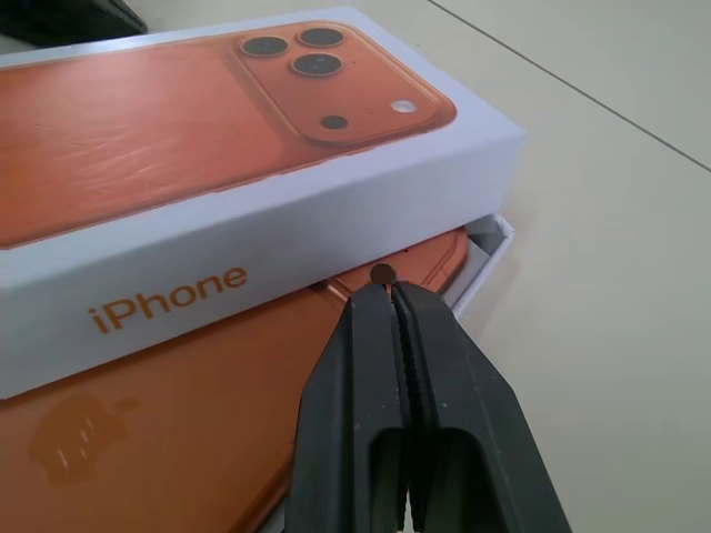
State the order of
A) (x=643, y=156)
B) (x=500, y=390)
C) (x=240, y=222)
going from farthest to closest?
(x=643, y=156) → (x=240, y=222) → (x=500, y=390)

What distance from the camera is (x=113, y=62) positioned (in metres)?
0.130

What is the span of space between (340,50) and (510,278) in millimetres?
91

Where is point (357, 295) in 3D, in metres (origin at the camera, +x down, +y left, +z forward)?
(0.006, -0.001, 0.085)

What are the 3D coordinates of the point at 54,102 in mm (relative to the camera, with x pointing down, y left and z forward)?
(-44, 79, 116)

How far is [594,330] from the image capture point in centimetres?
13.0

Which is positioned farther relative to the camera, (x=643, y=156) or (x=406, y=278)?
(x=643, y=156)

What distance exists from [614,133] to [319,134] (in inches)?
6.01

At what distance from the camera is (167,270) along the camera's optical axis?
0.092m

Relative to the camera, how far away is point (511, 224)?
0.146 metres

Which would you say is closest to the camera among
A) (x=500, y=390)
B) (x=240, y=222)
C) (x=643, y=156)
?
(x=500, y=390)

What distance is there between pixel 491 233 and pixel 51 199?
4.65 inches

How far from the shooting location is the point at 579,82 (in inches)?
8.31

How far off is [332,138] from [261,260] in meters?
0.036

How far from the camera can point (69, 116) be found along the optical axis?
0.369ft

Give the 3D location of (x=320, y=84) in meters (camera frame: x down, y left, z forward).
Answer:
(-0.053, 0.008, 0.128)

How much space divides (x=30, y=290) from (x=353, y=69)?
4.08 inches

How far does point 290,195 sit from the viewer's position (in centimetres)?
9.6

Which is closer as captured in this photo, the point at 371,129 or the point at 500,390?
the point at 500,390

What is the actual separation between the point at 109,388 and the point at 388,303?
0.222 ft

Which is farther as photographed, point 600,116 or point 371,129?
point 600,116

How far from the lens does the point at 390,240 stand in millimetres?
117

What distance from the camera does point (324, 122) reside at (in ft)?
0.377
